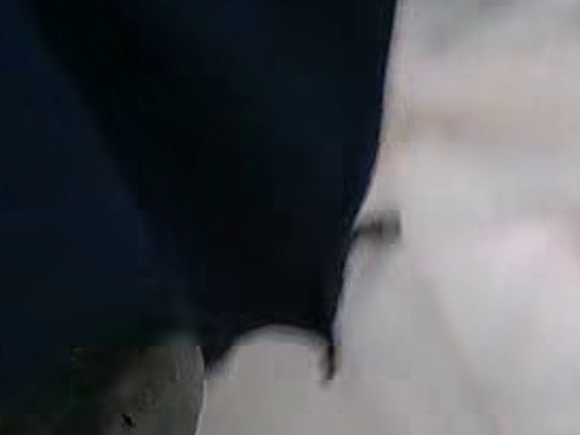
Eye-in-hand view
viewer distance to the surface at column 508, row 198 (millimeters):
846
measured depth of the surface at column 472, row 306 (millimeters):
809
the surface at column 81, row 387 z-depth (millimeters):
79
viewer distance to the surface at column 549, row 172 (millimeters):
846
the surface at column 445, row 242 camera range (millimeters):
844
distance camera to the surface at column 449, row 281 (millimeters):
826
depth reading for the surface at column 574, row 242 (millimeters):
809
